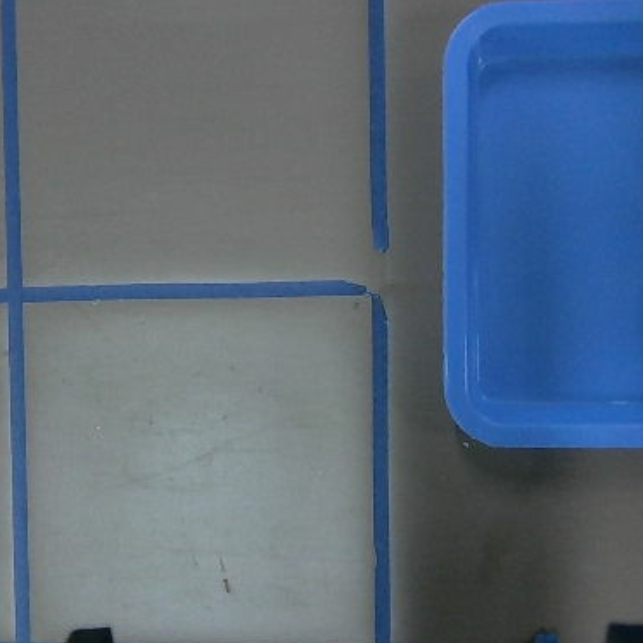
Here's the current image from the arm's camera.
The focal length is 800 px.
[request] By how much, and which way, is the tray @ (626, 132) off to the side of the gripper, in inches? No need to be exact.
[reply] 7 inches right
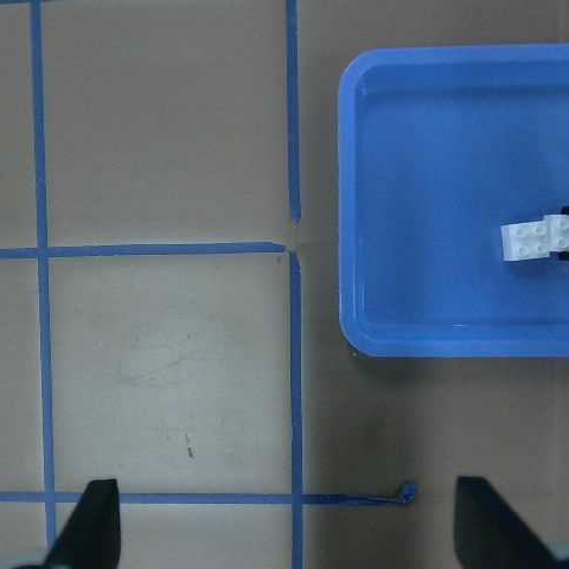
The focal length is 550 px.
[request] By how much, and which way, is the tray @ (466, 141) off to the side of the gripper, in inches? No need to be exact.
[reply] 7 inches right
